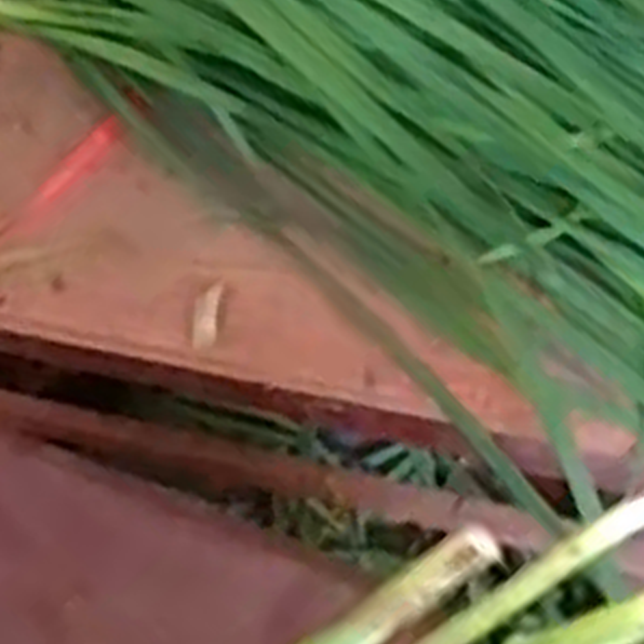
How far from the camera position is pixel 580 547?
27.7cm

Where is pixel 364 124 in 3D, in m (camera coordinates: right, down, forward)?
(0.016, -0.075, 0.537)

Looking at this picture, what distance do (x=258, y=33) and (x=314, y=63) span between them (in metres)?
0.025

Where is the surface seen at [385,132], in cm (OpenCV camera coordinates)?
(2.4, -7.2, 53.4)

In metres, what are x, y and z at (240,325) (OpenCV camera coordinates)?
(-0.031, 0.001, 0.557)

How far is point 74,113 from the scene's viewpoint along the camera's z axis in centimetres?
60.2

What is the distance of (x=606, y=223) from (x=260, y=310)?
5.49 inches

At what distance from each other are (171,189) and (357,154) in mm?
81

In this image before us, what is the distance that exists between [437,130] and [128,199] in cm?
13.5

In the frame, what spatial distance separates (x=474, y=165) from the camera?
1.723 feet

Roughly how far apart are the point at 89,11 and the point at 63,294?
0.111 m

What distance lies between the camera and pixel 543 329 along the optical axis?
540 mm

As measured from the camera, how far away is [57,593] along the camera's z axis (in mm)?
510

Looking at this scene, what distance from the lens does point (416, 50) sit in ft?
1.708

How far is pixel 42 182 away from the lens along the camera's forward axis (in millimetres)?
589

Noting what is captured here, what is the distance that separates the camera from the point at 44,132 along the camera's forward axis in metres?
0.600

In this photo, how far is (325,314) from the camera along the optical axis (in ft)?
1.821

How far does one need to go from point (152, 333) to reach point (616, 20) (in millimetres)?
217
